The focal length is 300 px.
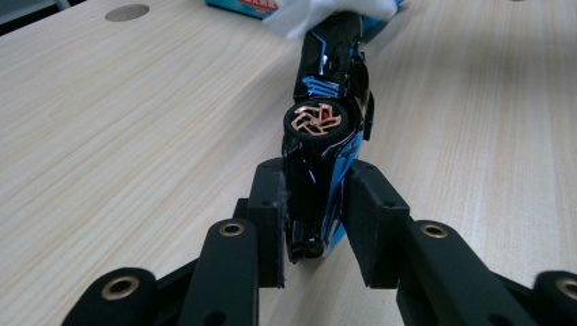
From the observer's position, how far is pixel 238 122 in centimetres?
20.1

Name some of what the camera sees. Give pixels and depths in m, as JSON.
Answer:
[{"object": "black-and-blue toy car", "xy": [330, 128], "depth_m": 0.087}]

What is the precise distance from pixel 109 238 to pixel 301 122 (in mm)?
123

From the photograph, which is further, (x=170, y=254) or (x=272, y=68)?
(x=272, y=68)

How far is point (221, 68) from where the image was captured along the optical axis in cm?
24.8

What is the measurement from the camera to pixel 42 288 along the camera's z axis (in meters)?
0.134

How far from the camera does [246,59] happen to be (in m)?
0.256

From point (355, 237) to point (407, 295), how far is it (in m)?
0.022

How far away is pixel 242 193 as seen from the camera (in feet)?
0.533

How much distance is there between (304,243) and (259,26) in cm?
26.4

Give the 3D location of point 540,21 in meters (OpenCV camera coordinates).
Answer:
(0.235, -0.133, 0.274)

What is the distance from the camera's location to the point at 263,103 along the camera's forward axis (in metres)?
0.214

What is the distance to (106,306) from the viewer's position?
5.1cm

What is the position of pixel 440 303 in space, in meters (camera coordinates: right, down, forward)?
(0.028, 0.026, 0.053)

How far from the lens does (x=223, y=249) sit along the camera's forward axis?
63mm

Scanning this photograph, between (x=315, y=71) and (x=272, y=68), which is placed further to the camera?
(x=272, y=68)

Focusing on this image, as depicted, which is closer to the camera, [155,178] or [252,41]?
[155,178]

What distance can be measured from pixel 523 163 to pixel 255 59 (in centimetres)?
20.6
